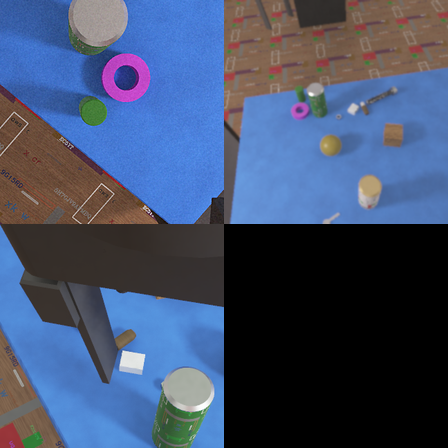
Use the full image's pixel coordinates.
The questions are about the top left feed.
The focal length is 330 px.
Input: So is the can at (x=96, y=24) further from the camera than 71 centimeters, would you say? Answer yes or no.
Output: No.
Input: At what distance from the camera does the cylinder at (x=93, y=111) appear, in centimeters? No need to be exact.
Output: 36 centimeters.
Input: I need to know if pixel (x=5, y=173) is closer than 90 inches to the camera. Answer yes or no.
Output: Yes.
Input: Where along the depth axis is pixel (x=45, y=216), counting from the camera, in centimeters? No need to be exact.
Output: 116 centimeters.
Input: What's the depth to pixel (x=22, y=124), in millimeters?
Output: 1113 millimeters.
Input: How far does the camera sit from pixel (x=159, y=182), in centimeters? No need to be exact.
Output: 45 centimeters.
